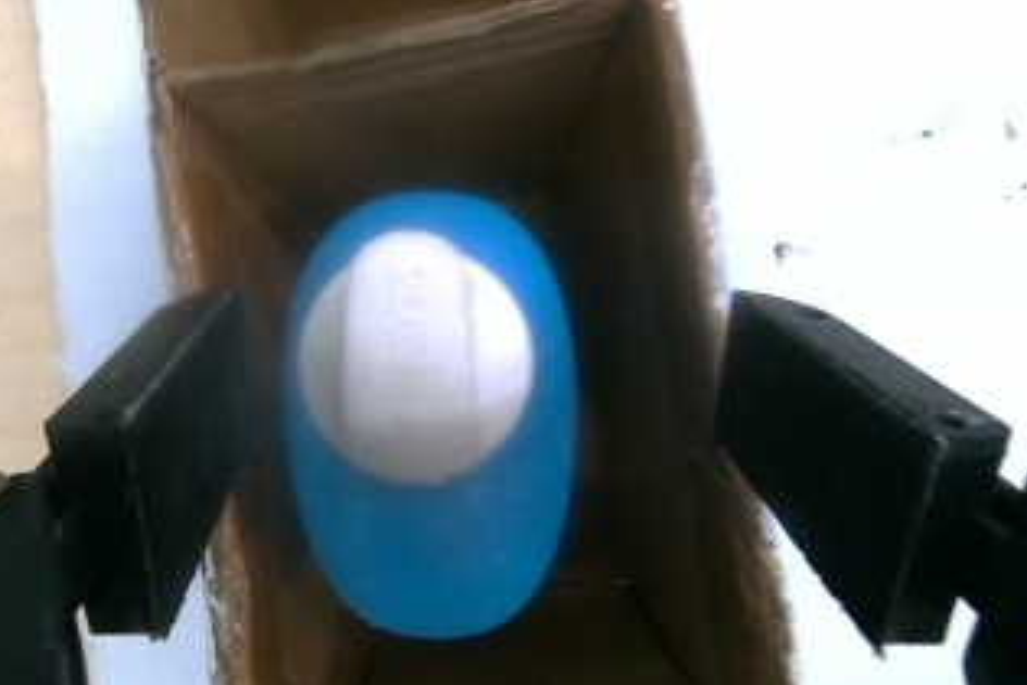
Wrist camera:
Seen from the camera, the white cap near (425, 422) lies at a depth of 9.1 centimeters.
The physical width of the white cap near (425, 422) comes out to 3.1 centimeters.
